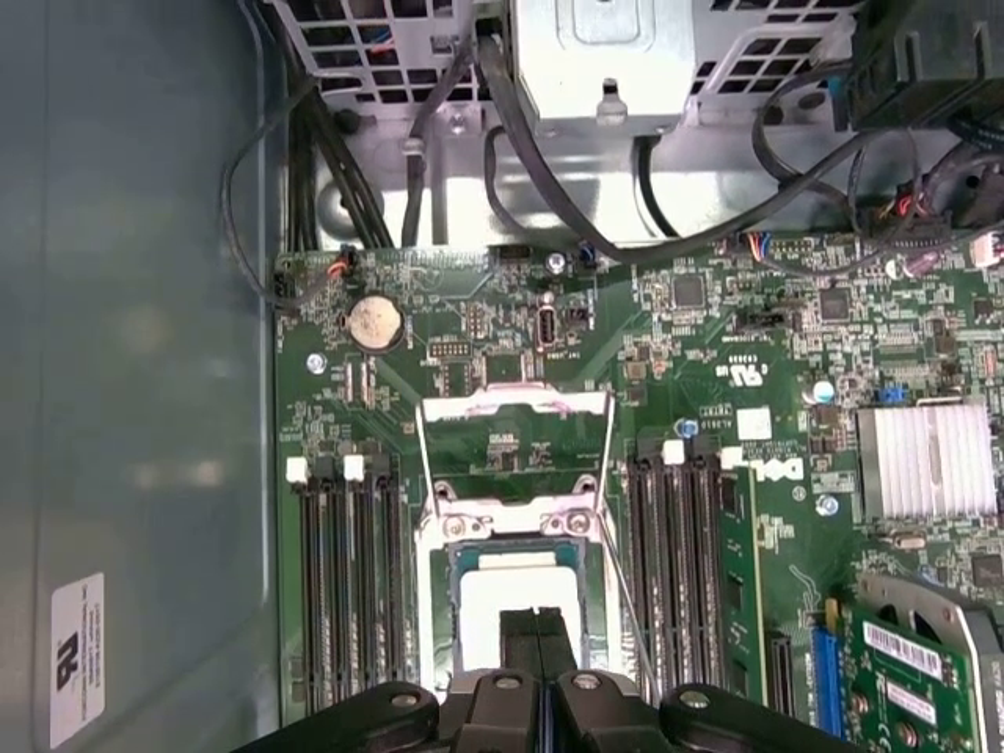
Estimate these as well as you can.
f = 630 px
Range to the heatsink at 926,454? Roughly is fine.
It's 0.23 m away.
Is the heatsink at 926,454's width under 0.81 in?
nope
